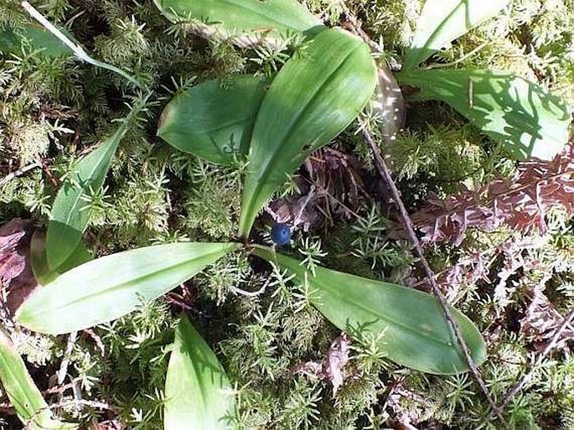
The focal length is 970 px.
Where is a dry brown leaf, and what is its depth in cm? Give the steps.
Position in the image: (504, 201)
Edges: (420, 230), (572, 178)
Span in the image = √((572 − 420)² + (230 − 178)²) = 161 px
Real span ≈ 10.2 cm
Distance = focal length × real span / span in the image = 970 × 10.2 / 161 = 61.5 cm
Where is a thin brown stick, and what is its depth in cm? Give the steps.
Position in the image: (425, 265)
Edges: (359, 119), (505, 426)
Span in the image = √((505 − 359)² + (426 − 119)²) = 340 px
Real span ≈ 21.4 cm
Distance = focal length × real span / span in the image = 970 × 21.4 / 340 = 61.1 cm
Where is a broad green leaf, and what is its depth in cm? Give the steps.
Position in the image: (389, 318)
Edges: (253, 251), (481, 361)
Span in the image = √((481 − 253)² + (361 − 251)²) = 253 px
Real span ≈ 15.8 cm
Distance = focal length × real span / span in the image = 970 × 15.8 / 253 = 60.6 cm
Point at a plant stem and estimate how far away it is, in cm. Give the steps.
Position in the image: (539, 359)
Edges: (503, 406), (573, 307)
Span in the image = √((573 − 503)² + (406 − 307)²) = 121 px
Real span ≈ 7.8 cm
Distance = focal length × real span / span in the image = 970 × 7.8 / 121 = 62.5 cm
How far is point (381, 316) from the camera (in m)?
0.605
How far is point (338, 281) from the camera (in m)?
0.616
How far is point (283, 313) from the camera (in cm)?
63.1
